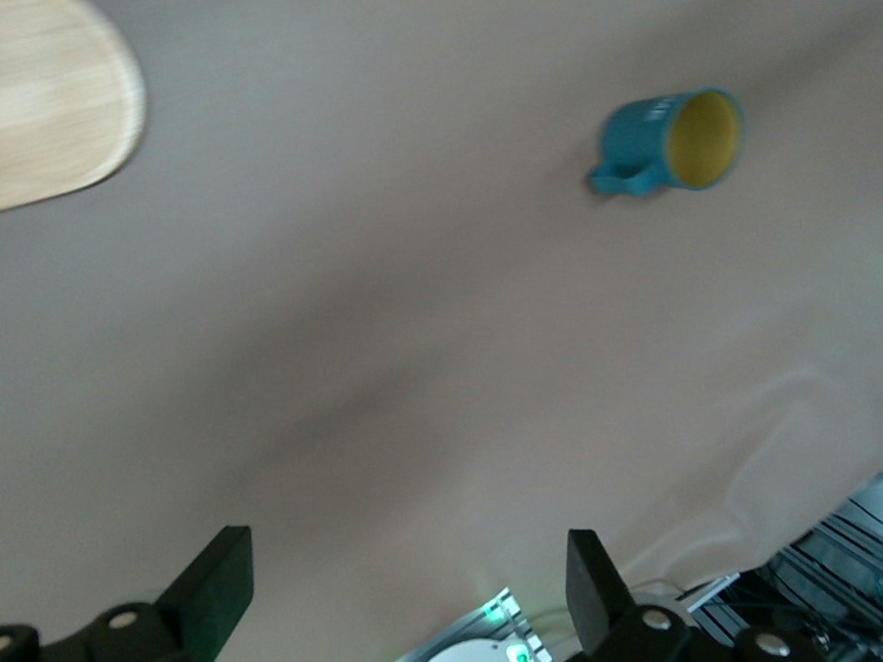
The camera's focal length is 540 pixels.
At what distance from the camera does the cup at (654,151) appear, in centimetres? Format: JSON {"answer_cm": 44.2}
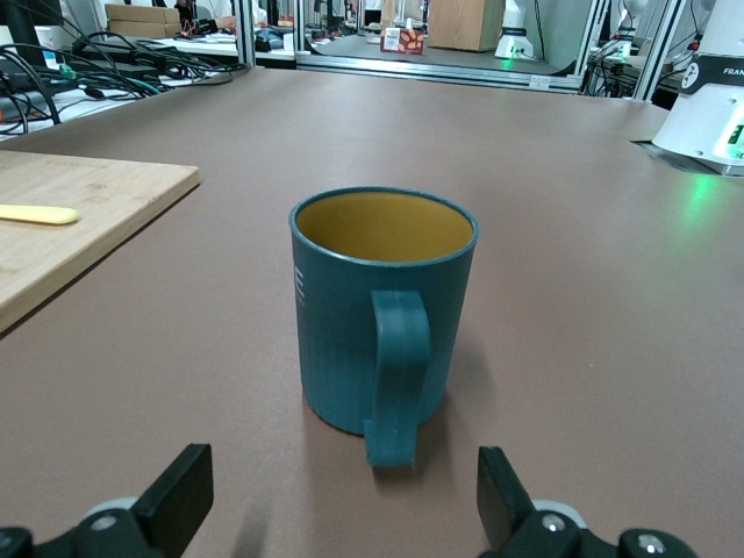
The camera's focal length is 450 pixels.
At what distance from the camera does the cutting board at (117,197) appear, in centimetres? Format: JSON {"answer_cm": 40.0}
